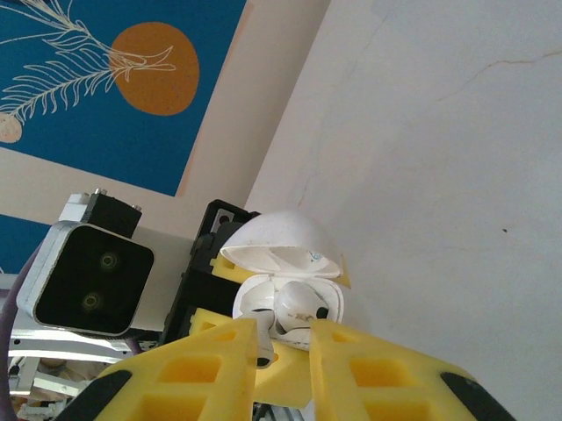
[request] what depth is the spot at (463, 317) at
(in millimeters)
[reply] 265 millimeters.
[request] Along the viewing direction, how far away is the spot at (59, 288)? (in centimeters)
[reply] 13.3 centimeters.
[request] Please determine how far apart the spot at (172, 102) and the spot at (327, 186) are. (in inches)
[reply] 14.6 inches.
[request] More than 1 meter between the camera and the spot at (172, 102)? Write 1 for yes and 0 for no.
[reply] 0
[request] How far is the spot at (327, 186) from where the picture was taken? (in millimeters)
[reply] 474 millimeters.
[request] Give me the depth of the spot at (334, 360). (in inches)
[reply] 2.7 inches.
